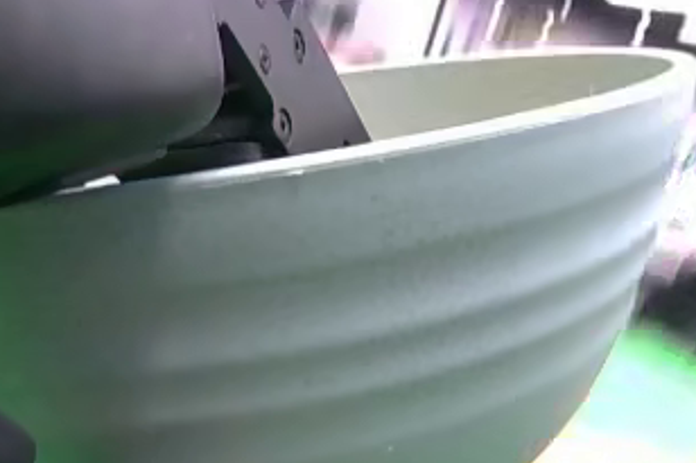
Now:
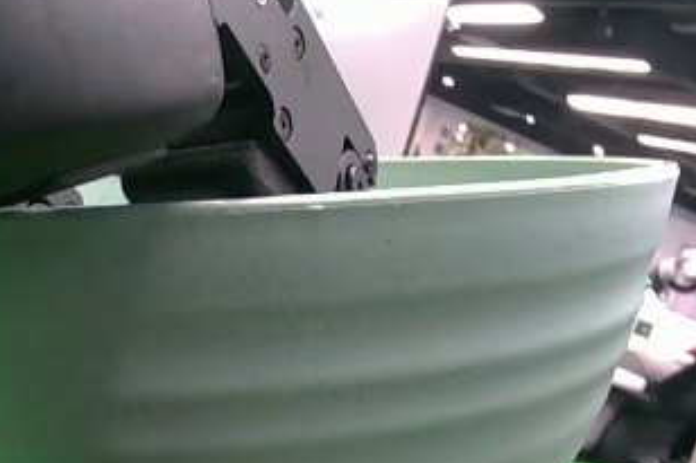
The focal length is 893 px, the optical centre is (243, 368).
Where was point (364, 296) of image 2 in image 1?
moved
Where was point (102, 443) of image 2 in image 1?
moved
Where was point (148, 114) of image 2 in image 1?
on the gripper
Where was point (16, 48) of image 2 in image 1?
on the gripper
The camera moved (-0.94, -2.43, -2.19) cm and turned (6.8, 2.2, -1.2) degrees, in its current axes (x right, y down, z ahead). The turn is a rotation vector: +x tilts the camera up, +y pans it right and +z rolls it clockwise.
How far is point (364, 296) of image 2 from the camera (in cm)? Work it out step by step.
Same point in image 1: it moved, so can't triangulate
Depth by eye ≈ 9.4 cm
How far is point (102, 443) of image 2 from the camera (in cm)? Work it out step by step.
Same point in image 1: it moved, so can't triangulate
Depth by eye ≈ 9.9 cm
